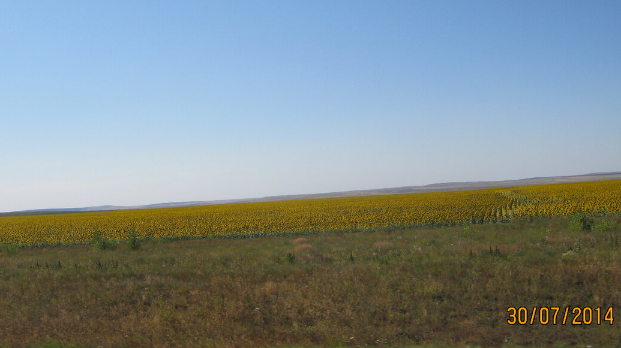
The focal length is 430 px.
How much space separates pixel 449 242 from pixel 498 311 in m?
9.29

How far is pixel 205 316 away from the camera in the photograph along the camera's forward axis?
393 inches

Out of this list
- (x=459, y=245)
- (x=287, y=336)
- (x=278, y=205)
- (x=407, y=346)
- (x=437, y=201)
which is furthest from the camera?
(x=278, y=205)

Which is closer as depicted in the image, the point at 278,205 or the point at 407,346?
the point at 407,346

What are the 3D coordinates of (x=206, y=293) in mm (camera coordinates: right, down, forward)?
(-2807, 3227, 11423)

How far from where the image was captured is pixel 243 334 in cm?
872

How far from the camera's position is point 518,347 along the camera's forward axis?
6742 mm

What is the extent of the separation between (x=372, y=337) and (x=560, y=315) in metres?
3.92

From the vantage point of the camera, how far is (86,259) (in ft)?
60.6

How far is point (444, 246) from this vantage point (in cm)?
1687

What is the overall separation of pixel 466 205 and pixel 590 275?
1352 inches

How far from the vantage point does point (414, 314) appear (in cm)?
937

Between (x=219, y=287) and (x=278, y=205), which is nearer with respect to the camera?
(x=219, y=287)

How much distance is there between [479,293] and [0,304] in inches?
502

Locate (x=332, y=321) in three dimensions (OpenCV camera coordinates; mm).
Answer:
(476, 3200, 9277)

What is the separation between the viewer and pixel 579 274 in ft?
34.9

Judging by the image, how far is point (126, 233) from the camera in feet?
110

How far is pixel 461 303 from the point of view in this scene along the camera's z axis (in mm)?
9858

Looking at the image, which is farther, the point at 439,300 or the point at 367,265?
the point at 367,265

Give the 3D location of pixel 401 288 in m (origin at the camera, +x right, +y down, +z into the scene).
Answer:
(2.28, 2.88, 10.78)

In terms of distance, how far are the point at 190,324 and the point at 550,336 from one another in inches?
283

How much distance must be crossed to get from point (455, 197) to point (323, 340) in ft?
186

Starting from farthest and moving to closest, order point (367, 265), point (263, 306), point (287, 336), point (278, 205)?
point (278, 205) → point (367, 265) → point (263, 306) → point (287, 336)
